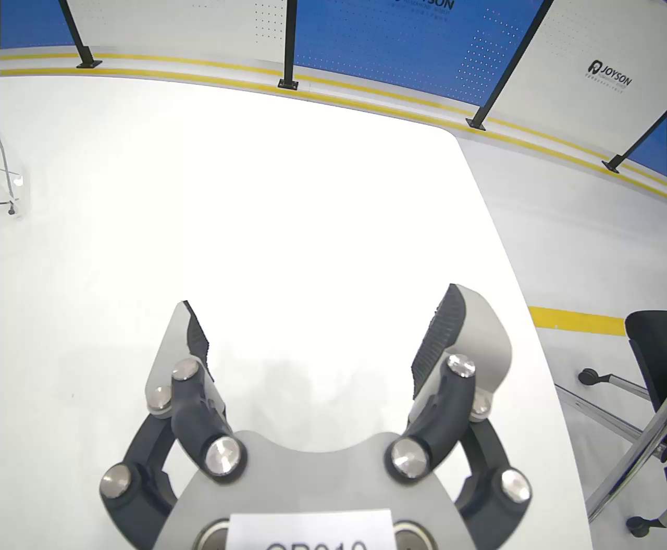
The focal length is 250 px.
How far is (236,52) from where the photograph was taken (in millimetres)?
1322

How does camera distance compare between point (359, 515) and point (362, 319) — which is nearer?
point (359, 515)

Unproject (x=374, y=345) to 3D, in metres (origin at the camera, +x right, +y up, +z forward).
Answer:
(0.039, -0.066, 0.201)

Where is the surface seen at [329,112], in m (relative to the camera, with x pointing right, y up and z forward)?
(0.004, 0.241, 0.400)

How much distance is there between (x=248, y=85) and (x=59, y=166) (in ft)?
4.615

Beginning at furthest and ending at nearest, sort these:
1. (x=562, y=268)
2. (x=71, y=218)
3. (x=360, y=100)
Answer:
(x=360, y=100) > (x=562, y=268) > (x=71, y=218)

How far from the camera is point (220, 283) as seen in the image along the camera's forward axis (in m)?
0.215

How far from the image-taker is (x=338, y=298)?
220mm

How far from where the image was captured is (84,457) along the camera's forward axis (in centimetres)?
13.8

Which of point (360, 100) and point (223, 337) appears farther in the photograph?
point (360, 100)

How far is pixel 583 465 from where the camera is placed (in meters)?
0.732

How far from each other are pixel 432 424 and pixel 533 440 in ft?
0.626

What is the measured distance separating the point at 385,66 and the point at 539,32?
115.1cm

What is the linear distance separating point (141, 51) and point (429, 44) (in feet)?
5.161

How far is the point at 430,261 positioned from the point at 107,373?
28.3 cm

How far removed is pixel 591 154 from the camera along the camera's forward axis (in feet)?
6.337

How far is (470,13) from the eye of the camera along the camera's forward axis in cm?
113.2

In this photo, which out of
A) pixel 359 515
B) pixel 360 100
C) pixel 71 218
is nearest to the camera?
pixel 359 515

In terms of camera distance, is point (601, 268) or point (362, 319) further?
point (601, 268)

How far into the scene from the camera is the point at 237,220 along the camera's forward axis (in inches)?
10.05

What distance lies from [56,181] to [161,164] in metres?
0.111

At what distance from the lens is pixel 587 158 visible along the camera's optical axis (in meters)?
1.851

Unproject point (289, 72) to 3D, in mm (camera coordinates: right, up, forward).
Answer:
(-194, 1011, 1306)
